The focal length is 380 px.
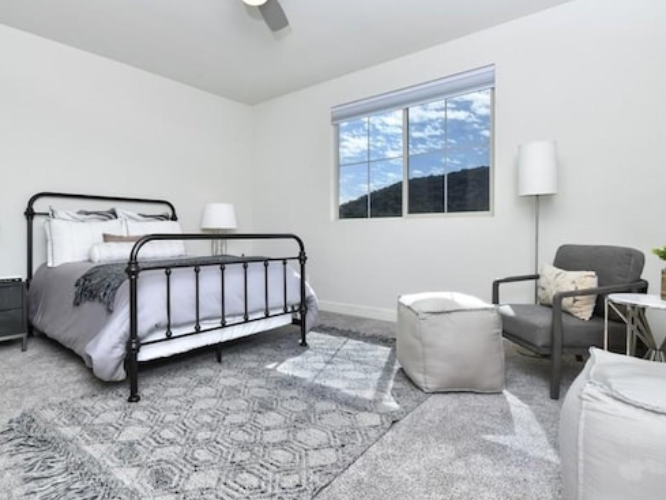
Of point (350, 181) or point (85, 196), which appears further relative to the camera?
point (350, 181)

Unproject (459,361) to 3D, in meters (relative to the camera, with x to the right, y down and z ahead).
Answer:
(0.66, 0.58, 2.09)

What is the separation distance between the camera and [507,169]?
321 cm

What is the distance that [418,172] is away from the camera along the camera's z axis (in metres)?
3.78

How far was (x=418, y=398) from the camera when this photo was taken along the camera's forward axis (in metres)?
2.05

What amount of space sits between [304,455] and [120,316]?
3.87ft

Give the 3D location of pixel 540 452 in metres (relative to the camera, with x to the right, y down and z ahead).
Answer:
(0.79, 0.78, 1.56)

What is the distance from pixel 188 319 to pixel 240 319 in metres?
0.42

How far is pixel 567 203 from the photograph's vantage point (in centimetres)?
296

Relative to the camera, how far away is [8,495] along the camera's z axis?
1191mm

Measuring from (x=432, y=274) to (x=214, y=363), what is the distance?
2070mm

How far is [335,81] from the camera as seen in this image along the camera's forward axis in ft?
13.7

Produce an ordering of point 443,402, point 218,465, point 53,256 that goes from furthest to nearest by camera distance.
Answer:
point 53,256, point 443,402, point 218,465

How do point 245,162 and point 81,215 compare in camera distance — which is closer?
point 81,215

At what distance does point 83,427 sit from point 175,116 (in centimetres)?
347

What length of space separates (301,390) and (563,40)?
3.09 m

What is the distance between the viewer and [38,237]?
3160 millimetres

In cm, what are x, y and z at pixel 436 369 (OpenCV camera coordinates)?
(54, 63, 210)

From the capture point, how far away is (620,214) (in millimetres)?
2780

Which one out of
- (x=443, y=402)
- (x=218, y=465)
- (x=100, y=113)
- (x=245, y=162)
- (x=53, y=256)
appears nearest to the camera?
(x=218, y=465)

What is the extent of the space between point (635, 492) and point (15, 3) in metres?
4.24

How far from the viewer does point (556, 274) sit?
2451 millimetres

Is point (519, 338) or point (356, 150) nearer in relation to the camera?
point (519, 338)
